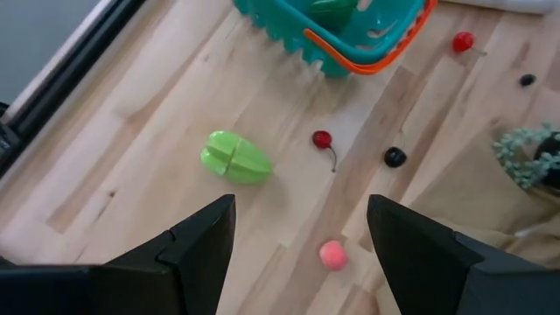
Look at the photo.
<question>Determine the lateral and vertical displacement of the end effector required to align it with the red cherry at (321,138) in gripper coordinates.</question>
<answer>right by 0.037 metres and down by 0.037 metres</answer>
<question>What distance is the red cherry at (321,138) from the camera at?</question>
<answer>0.343 metres</answer>
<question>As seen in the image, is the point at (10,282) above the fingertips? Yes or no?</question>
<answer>no</answer>
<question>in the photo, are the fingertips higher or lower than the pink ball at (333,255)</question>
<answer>higher</answer>
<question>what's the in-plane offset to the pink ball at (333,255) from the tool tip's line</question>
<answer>right by 0.047 metres and down by 0.152 metres</answer>
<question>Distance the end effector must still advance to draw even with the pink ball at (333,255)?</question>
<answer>0.164 metres</answer>
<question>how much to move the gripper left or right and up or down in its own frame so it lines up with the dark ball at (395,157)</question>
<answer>right by 0.127 metres and down by 0.058 metres</answer>
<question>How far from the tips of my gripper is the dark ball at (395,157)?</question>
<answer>0.268 metres</answer>
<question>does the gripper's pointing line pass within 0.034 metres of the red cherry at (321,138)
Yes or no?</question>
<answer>no</answer>
